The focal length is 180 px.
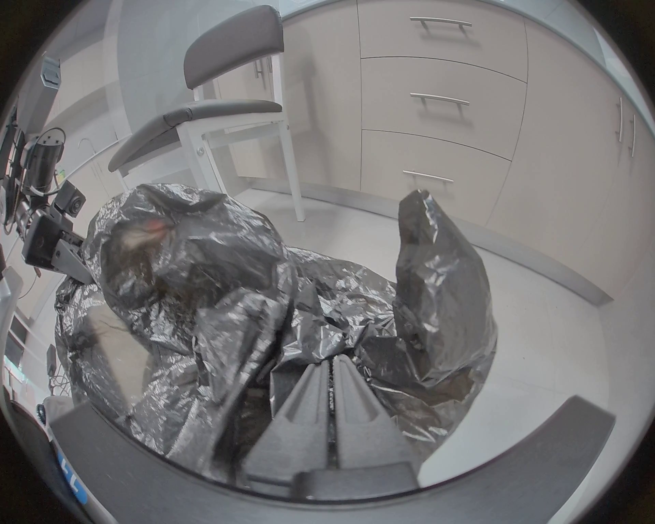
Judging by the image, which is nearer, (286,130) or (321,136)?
(286,130)

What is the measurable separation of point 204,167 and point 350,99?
0.479 meters

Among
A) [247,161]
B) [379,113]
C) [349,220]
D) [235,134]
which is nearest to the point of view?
[379,113]

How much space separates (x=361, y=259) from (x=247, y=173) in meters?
0.843

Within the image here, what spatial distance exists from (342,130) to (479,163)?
0.436 metres

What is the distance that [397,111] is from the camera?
0.384 m

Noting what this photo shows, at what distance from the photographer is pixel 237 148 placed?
801mm

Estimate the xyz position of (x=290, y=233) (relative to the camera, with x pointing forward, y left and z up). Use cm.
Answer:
(66.5, 14.4, 11.2)

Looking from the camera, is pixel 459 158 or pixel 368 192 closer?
pixel 459 158

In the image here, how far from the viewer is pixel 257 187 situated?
3.344ft

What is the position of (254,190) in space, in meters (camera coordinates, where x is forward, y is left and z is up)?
(1.019, 0.464, 0.455)

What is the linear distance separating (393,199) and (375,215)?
0.143 meters

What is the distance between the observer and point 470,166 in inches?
14.60

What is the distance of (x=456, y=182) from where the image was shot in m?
0.425

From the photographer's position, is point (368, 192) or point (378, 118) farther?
point (368, 192)

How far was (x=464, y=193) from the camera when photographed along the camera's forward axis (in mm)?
429

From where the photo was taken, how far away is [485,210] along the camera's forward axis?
0.417 meters

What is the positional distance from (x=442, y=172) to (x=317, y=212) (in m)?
0.513

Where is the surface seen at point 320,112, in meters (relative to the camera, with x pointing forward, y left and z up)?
(0.496, 0.027, 0.517)

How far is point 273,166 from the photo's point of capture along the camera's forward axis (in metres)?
0.775

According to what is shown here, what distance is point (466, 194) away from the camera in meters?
0.427

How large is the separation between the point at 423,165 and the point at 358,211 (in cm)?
34.2

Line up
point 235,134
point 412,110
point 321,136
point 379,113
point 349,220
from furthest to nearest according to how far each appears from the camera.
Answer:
point 349,220 → point 321,136 → point 235,134 → point 379,113 → point 412,110
